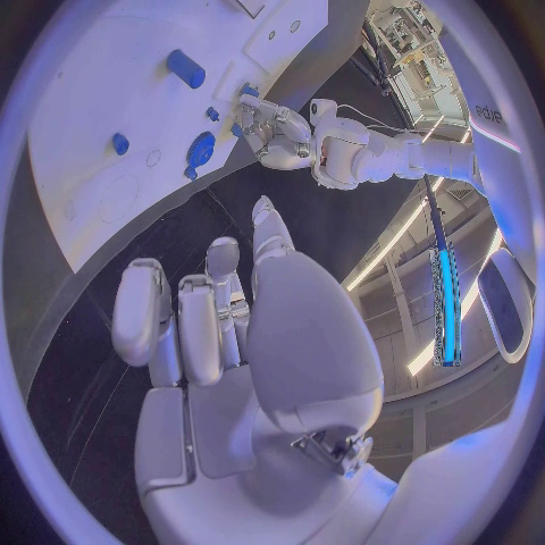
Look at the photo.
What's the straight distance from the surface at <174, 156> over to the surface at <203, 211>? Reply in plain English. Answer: Best guess: 62.6 cm.
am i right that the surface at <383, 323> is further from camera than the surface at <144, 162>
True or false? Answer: true
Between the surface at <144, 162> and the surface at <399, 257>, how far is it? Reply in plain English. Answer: Somewhere around 374.6 cm.
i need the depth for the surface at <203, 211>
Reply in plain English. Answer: Depth: 76.4 cm.
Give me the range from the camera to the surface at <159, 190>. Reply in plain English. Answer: Approximately 20.8 cm.
